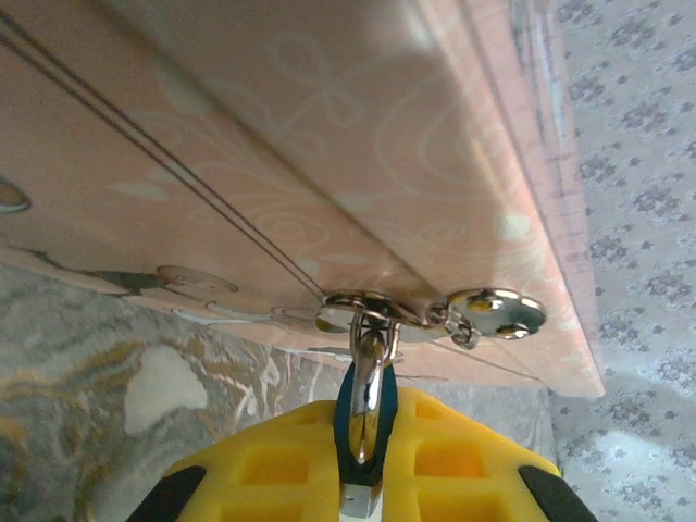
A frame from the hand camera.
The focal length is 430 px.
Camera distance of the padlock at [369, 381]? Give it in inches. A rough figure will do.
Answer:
3 in
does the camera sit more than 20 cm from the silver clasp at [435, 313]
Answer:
No
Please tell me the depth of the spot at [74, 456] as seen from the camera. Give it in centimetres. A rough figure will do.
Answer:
8 cm
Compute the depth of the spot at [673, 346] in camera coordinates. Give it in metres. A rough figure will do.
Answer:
0.57 m
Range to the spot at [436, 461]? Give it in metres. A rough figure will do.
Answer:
0.07 m
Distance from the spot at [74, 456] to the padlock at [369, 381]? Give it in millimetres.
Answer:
59 mm
